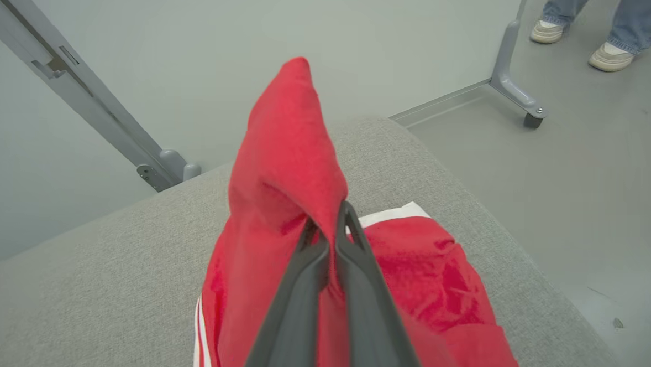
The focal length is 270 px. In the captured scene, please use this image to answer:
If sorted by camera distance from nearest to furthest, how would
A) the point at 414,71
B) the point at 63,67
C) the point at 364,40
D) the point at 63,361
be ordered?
the point at 63,361 → the point at 63,67 → the point at 364,40 → the point at 414,71

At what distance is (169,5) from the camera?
0.471 meters

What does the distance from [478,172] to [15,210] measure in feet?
3.948

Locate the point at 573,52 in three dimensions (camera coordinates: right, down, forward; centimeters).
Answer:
(107.9, -56.9, 117.0)

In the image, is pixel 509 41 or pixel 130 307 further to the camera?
pixel 509 41

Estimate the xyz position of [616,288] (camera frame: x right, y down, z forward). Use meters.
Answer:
(0.631, 0.226, 0.569)

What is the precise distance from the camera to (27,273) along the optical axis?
29.9 centimetres

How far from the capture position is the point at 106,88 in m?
0.521

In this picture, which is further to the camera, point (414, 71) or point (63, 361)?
point (414, 71)

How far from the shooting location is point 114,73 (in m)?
0.510

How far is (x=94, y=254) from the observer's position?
0.303 m

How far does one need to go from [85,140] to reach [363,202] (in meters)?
0.626

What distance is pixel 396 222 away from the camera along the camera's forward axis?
24.8 centimetres

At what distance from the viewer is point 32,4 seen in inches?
15.61

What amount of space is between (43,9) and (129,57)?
0.440ft

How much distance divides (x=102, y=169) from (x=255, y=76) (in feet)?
1.368

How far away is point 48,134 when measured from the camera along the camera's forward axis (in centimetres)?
52.2

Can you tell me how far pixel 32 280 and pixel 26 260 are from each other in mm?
45

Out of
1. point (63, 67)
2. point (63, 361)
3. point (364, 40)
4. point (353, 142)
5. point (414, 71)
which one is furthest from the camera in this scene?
point (414, 71)

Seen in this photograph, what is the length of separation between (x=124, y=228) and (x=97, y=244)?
34 millimetres

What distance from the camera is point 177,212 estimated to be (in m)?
0.326

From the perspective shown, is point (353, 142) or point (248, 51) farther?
point (248, 51)

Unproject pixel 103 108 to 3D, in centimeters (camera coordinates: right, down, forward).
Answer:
(-45.7, -15.3, 54.0)
